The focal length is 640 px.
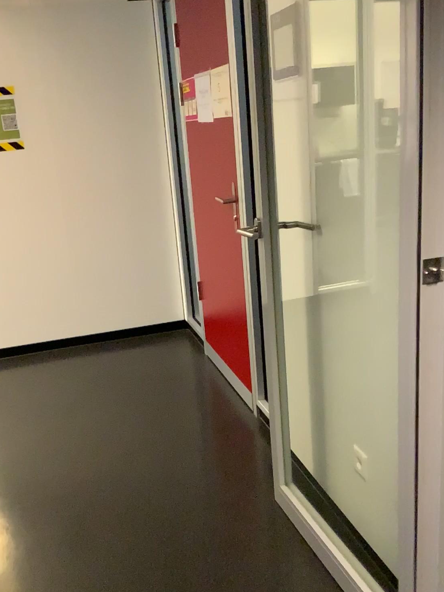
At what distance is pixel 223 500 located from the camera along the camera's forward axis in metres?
2.45

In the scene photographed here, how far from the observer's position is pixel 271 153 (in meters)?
2.12

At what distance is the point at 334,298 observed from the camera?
80.5 inches

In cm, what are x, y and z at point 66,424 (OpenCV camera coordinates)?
(-79, 65, 320)

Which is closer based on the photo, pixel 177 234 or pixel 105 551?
pixel 105 551

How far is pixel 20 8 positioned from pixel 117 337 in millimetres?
2142

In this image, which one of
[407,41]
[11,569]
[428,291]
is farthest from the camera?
[11,569]

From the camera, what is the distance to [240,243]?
288 cm

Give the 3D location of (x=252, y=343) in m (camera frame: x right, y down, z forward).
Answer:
(0.14, 0.22, 2.98)

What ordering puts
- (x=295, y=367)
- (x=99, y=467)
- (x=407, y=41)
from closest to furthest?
(x=407, y=41), (x=295, y=367), (x=99, y=467)

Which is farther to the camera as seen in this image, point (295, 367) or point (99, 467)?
point (99, 467)

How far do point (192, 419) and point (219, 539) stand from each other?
0.98 meters

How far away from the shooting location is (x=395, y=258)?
1619mm

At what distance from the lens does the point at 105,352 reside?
4.23m

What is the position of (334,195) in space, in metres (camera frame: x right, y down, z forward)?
(0.33, -0.30, 1.93)

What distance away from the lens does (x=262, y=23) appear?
1.98 meters

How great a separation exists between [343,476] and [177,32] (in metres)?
2.41

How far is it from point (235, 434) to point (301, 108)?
5.03 feet

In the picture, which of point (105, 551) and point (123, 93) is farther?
point (123, 93)

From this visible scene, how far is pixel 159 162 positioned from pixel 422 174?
320cm

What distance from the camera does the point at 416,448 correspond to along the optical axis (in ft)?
4.76

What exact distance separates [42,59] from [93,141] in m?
0.56

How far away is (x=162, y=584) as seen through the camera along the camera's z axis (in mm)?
1994
